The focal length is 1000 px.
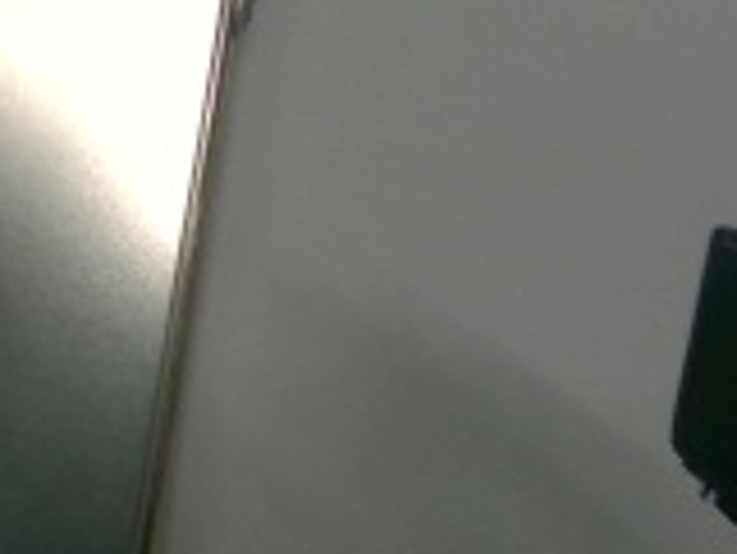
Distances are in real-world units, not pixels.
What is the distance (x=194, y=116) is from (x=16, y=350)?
4.3 cm

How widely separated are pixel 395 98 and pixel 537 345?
4.0 cm

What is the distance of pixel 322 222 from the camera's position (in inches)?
5.63

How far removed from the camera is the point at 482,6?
152 mm

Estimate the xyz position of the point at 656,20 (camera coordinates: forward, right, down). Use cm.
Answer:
(15.4, 4.0, -3.7)

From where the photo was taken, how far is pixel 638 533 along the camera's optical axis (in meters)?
0.138

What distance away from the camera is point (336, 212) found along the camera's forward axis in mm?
143

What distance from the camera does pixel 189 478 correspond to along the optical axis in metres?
0.134

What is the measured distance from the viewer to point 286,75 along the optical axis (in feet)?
0.483

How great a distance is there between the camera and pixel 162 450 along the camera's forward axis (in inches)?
5.28

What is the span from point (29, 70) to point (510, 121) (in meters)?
0.071

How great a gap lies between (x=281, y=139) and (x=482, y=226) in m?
0.031

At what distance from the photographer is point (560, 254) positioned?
145 mm

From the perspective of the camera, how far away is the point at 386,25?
15.0 cm

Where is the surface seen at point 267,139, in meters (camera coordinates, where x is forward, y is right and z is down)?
(0.145, -0.015, -0.020)

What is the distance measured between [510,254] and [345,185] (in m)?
0.024

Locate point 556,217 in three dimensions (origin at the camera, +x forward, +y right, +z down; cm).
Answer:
(14.6, 2.5, -0.8)
